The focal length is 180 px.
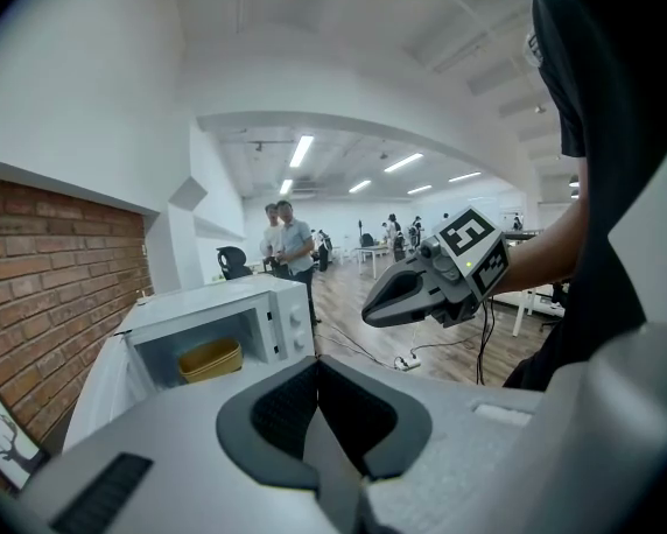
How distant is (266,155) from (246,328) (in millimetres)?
3818

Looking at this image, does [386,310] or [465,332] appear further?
[465,332]

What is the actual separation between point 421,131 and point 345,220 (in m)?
3.73

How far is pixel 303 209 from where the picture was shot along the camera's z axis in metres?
4.81

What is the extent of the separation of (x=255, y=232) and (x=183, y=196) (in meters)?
4.06

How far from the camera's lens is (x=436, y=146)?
5.724ft

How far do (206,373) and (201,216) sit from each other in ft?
5.52

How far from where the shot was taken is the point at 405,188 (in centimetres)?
504.6

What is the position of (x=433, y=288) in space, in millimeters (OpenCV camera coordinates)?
(125, 27, 207)

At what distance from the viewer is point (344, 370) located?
0.294 ft

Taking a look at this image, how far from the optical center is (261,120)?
3.551ft

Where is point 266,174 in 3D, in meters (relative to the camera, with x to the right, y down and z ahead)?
(-1.645, -2.333, 3.909)

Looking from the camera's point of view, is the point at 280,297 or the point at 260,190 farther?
the point at 260,190

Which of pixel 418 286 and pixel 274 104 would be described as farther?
pixel 274 104

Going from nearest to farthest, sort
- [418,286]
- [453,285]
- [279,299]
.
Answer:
[453,285]
[418,286]
[279,299]

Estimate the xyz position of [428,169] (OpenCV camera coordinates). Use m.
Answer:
(2.686, -2.695, 4.287)

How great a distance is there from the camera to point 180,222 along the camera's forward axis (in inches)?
36.30

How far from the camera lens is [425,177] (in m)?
4.63

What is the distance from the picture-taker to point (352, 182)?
16.056 ft

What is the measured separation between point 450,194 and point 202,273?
6.46 metres

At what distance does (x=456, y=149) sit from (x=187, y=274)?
3.14 meters

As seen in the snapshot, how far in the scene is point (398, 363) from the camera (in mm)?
1385

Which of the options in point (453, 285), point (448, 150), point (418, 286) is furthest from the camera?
point (448, 150)
